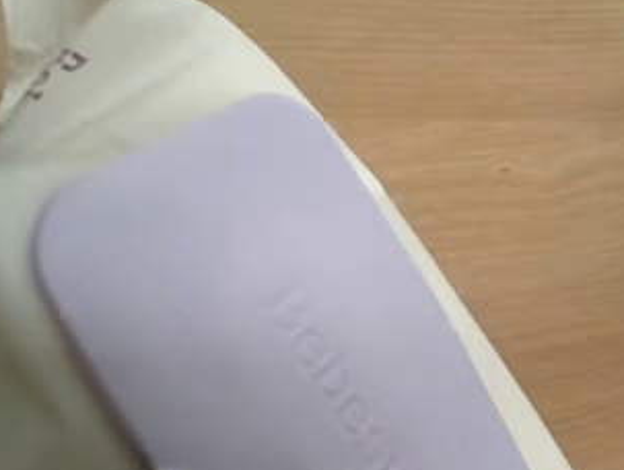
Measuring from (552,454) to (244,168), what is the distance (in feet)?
0.312

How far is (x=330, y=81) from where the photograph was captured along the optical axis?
27.0cm

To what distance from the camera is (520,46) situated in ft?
1.038

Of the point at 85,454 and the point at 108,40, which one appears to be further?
the point at 108,40

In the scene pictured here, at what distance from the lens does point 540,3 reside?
330 millimetres

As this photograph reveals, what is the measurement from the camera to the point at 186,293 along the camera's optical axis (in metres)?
0.129

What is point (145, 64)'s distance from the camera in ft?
0.493

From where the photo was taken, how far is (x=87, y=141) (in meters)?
0.135

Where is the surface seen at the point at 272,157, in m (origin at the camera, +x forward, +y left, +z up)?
(0.150, 0.007, 0.014)

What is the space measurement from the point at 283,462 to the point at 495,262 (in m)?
0.162

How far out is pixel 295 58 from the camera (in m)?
0.266

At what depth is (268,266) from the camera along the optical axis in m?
0.141

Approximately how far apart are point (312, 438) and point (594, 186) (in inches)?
8.36

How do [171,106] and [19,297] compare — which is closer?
[19,297]

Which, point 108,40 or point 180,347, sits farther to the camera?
point 108,40

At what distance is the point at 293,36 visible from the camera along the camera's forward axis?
269 mm

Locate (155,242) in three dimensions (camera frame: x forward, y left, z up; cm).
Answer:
(12.9, 2.5, -0.1)

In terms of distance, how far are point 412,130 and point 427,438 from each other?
147 millimetres

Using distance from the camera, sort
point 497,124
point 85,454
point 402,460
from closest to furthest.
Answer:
point 85,454
point 402,460
point 497,124

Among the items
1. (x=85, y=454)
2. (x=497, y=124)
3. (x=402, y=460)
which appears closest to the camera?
(x=85, y=454)

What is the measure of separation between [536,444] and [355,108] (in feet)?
0.448

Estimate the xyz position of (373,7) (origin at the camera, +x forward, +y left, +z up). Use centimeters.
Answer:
(28.9, -2.2, 8.0)

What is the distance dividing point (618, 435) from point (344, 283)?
17.2 centimetres
